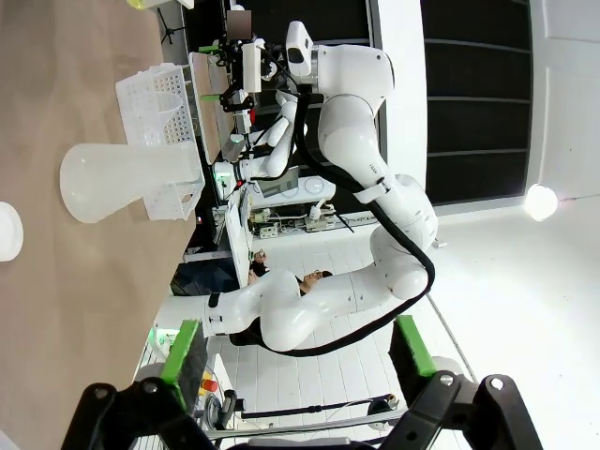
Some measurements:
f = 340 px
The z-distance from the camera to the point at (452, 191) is 470 cm.
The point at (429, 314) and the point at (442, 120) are 258 cm apart.
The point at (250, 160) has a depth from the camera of 189 cm.
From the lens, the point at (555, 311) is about 270 cm away.
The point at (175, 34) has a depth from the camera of 315 cm.
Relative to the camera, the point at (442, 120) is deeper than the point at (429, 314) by 97 cm.
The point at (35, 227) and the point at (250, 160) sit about 166 cm from each other.
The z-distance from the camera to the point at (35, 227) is 28 cm.
